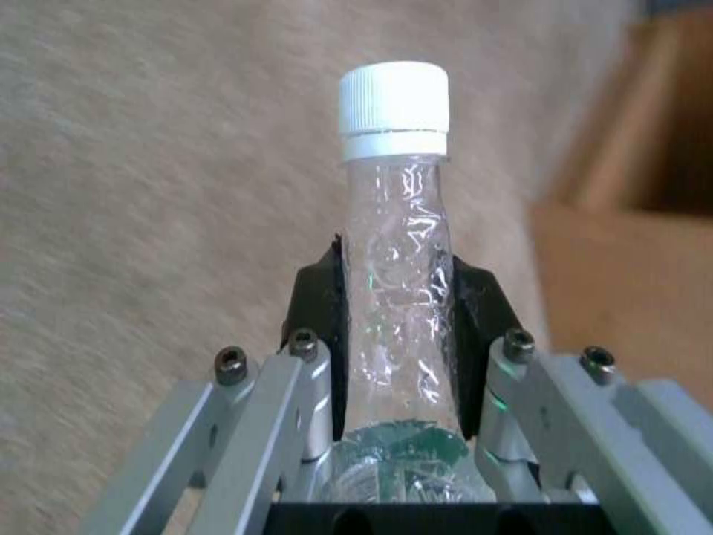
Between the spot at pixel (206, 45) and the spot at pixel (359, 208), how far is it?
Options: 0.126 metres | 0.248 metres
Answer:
0.126 metres
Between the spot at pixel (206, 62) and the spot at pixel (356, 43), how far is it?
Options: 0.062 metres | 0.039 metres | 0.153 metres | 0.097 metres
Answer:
0.097 metres
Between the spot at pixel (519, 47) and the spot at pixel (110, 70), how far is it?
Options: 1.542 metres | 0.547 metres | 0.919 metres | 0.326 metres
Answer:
0.326 metres
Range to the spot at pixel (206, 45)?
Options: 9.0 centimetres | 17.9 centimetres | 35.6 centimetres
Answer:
17.9 centimetres
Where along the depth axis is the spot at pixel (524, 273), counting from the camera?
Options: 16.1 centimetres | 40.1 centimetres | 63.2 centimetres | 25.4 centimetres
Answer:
40.1 centimetres
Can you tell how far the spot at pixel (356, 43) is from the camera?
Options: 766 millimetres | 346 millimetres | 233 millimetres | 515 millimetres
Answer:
233 millimetres
